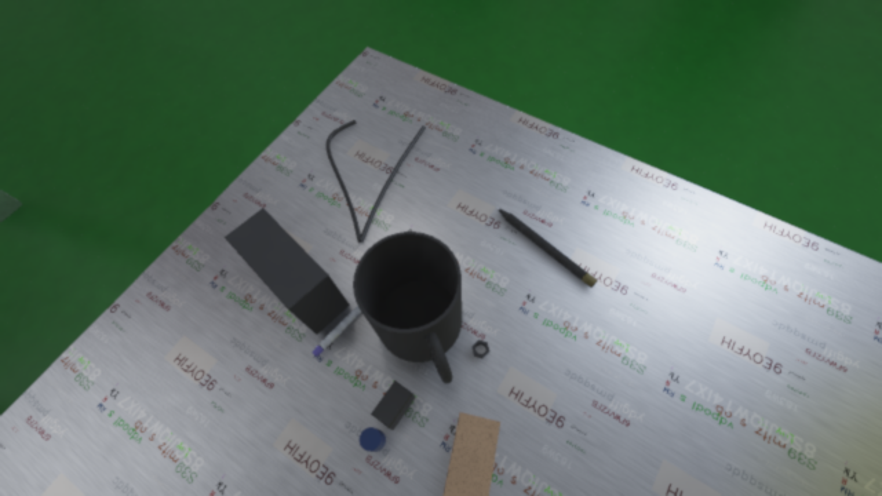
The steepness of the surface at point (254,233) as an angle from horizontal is 0 degrees.
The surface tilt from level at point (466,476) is 0 degrees.
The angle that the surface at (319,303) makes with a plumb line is 0 degrees.
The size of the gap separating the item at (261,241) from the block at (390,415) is 10.0 centimeters.
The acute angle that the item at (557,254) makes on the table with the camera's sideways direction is 45 degrees.
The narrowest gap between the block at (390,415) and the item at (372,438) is 0.7 centimeters.
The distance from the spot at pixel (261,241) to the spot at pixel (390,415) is 20.4 centimeters.
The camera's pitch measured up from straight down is 27 degrees.
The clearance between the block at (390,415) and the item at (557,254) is 21.0 centimeters.
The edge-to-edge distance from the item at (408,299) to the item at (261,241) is 3.2 centimeters.
